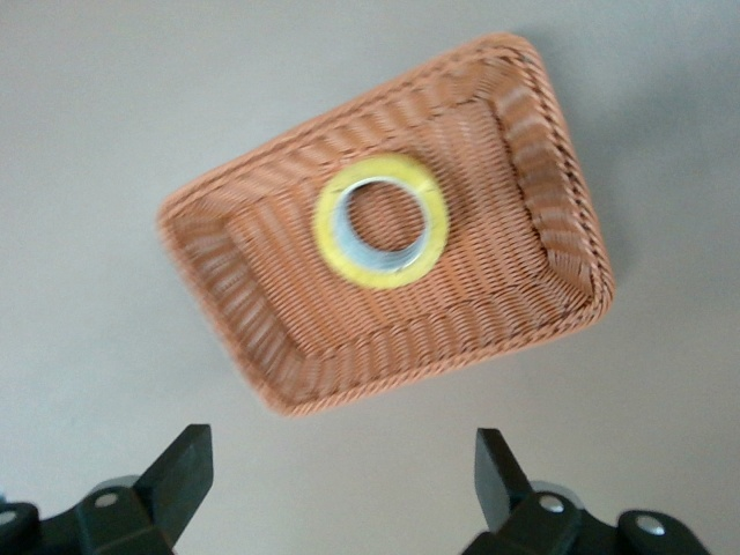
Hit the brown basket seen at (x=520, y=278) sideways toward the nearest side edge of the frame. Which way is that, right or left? right
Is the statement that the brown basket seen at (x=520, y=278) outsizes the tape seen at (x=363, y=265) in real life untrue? no
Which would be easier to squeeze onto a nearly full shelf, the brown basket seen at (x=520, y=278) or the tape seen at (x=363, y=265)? the tape
